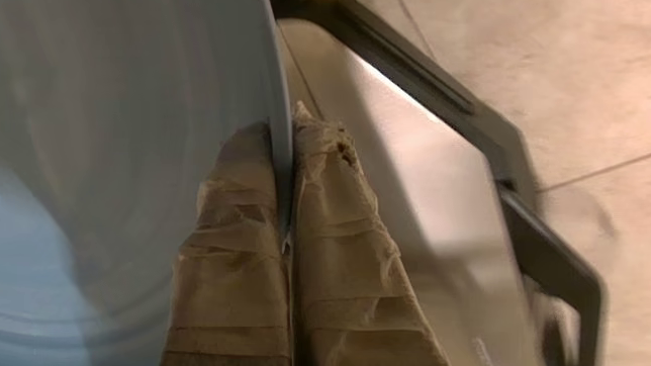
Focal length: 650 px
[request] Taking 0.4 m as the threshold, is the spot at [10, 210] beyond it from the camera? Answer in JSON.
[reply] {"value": false}
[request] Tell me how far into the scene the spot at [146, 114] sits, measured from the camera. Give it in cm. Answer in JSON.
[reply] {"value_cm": 15.9}
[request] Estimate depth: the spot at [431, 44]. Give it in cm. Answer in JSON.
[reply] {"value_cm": 70.8}
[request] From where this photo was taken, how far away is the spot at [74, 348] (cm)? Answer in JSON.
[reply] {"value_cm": 18.1}
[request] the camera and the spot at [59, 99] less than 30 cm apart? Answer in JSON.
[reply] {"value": true}
